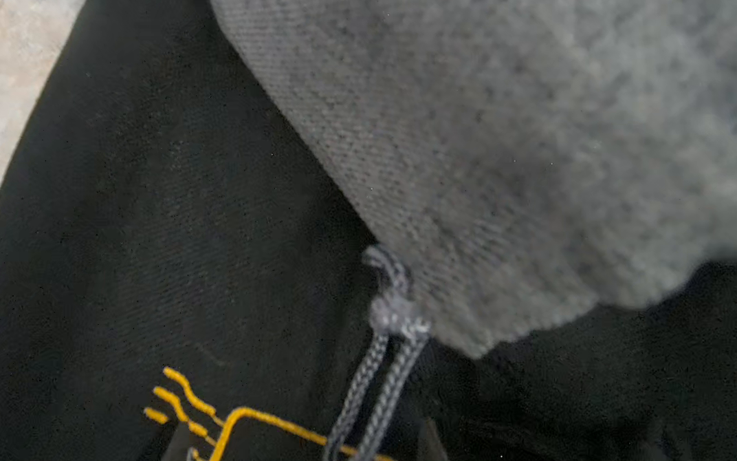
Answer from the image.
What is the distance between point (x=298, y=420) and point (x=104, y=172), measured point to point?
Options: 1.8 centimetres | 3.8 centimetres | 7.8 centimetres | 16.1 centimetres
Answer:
7.8 centimetres
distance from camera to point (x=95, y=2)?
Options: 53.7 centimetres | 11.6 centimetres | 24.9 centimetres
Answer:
11.6 centimetres
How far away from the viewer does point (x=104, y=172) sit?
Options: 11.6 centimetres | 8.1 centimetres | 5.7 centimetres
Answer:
11.6 centimetres
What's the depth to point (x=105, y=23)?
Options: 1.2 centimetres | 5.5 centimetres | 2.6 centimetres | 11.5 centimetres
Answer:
11.5 centimetres
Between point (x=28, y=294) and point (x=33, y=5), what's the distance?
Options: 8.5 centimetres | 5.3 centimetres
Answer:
8.5 centimetres
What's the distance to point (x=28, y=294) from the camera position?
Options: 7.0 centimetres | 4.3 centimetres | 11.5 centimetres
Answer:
11.5 centimetres
